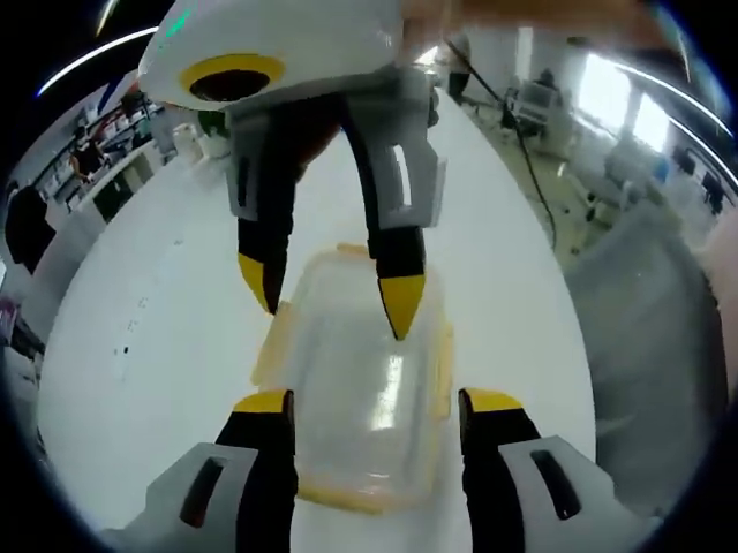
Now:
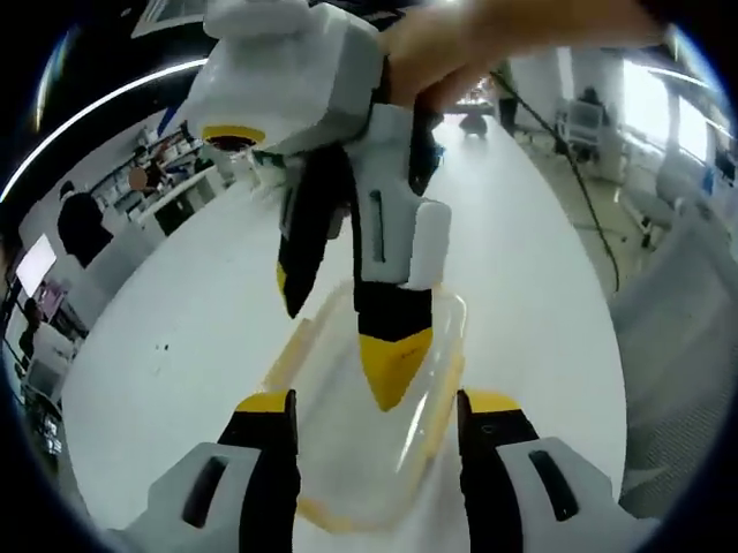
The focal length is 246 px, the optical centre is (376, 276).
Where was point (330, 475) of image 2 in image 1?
[335, 462]
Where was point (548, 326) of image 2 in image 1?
[513, 297]
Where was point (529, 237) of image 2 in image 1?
[488, 211]
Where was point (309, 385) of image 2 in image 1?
[292, 373]
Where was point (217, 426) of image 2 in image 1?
[203, 434]
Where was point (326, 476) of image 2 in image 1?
[332, 464]
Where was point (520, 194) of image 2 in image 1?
[475, 168]
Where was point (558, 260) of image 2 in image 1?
[517, 235]
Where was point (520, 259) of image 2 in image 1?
[481, 233]
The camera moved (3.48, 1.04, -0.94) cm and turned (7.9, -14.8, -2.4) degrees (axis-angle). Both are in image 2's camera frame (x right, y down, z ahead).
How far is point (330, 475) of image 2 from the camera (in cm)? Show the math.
Match in image 1: (335, 462)
Lens distortion: too large to triangulate
Depth by eye ≈ 14.4 cm
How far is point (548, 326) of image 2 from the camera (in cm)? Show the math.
Match in image 1: (513, 297)
Lens distortion: too large to triangulate
Depth by eye ≈ 20.5 cm
